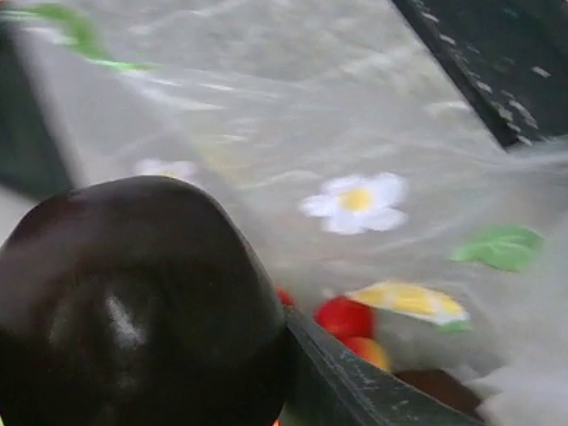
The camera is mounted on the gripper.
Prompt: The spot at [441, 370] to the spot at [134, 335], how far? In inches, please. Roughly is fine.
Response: 12

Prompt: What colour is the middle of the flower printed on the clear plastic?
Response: Yellow

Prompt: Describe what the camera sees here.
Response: A large, dark, shiny rounded object fills the lower left of the view. Behind it is clear plastic printed with white flowers and green leaves, with some small red and yellow rounded items near the bottom. Black parts, probably from the gripper, show at the edges, and the background is a mottled grey surface.

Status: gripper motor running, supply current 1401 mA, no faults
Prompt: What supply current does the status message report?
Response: 1401 mA

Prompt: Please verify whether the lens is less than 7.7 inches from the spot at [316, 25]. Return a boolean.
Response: False

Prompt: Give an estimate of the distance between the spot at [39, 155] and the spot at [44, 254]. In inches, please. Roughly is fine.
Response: 6

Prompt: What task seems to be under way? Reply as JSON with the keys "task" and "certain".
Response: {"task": "handling a dark rounded item at a clear plastic bag, perhaps putting it in or taking it out", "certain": false}

